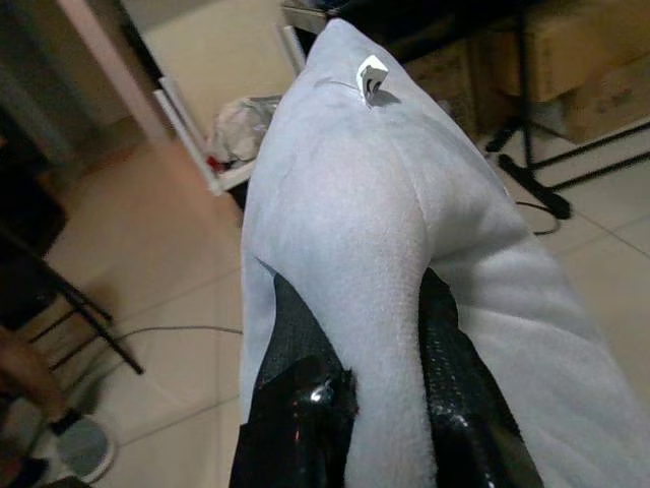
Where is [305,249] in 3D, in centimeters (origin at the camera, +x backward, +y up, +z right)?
(-7.1, -0.2, -0.4)

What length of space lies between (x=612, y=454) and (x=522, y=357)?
27 mm

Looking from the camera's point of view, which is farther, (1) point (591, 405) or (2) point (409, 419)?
(1) point (591, 405)

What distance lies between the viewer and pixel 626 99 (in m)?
1.186

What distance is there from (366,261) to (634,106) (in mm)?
1502

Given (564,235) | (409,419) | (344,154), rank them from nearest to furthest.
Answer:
(409,419), (344,154), (564,235)

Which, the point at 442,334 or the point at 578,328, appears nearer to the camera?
the point at 442,334

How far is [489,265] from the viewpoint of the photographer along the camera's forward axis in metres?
0.105

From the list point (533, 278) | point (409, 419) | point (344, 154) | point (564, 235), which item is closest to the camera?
point (409, 419)

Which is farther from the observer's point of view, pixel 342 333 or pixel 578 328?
pixel 578 328

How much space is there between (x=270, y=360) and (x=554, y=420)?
0.071m

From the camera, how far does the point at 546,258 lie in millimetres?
119

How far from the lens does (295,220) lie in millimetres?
77

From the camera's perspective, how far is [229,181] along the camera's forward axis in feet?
4.685

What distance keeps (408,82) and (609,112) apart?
1364mm

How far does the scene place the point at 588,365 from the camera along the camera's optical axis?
0.344ft

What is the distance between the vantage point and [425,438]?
0.180ft

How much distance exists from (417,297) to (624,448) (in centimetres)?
7.5

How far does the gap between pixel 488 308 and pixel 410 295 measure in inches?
2.13

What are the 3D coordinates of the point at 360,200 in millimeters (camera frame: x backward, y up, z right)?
(-68, 6, 6)

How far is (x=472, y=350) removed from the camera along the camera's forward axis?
0.064 metres

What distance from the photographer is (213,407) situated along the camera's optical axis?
1.034 metres

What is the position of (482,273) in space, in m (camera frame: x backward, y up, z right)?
(-0.104, -0.009, 0.040)
